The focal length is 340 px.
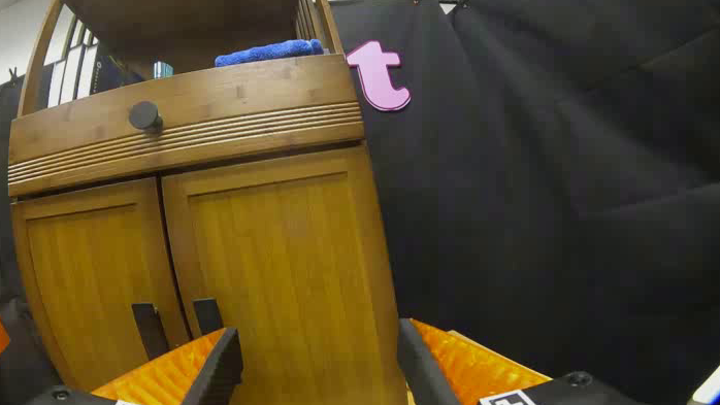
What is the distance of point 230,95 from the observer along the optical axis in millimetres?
366

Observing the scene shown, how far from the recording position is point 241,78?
37.1 centimetres

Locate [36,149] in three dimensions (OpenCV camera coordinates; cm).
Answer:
(-45.3, -8.0, 29.2)

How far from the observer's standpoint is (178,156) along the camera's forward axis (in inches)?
13.57

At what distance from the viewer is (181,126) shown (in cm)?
34.9

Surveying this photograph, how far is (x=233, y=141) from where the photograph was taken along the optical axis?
361mm

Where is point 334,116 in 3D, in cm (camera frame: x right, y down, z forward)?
(-2.9, -11.9, 39.3)

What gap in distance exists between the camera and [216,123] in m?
0.359

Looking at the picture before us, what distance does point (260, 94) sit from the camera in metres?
0.375

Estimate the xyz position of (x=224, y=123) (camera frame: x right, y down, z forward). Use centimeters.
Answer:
(-16.2, -10.9, 36.2)

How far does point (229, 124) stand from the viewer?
1.189 ft

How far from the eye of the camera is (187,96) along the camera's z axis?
353mm
